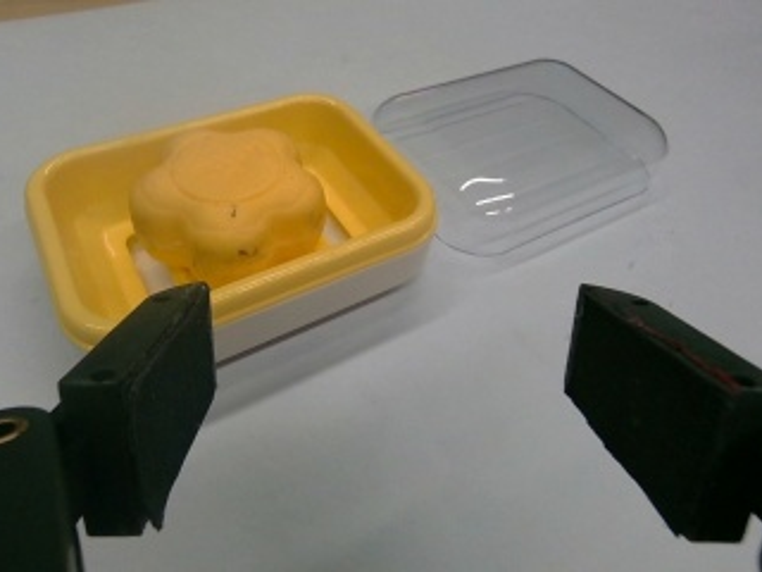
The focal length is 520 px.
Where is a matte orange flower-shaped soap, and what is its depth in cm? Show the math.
Position in the image: (227, 203)
Endpoints: (137, 235), (309, 170)
Span in pixels = √((309 - 137)² + (235 - 170)²) = 184 px
Real span ≈ 6.1 cm
Distance from the camera = focal length × real span / span in pixels = 520 × 6.1 / 184 = 17.2 cm
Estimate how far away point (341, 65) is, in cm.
31.3
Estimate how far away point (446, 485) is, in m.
0.157
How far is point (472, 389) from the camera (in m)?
0.179
